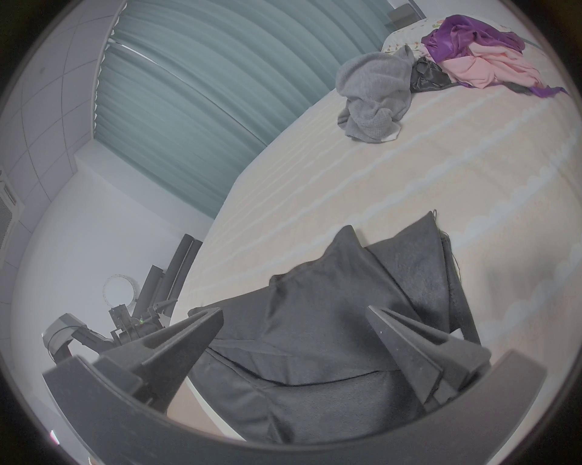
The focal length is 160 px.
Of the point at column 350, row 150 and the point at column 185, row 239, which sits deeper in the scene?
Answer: The point at column 185, row 239 is more distant.
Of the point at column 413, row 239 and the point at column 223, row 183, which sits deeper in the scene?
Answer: The point at column 223, row 183 is more distant.
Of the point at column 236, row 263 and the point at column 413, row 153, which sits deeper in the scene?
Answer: The point at column 236, row 263 is more distant.
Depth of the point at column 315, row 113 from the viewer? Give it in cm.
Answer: Looks like 67.2 cm.
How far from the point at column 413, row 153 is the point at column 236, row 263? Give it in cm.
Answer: roughly 41.0 cm
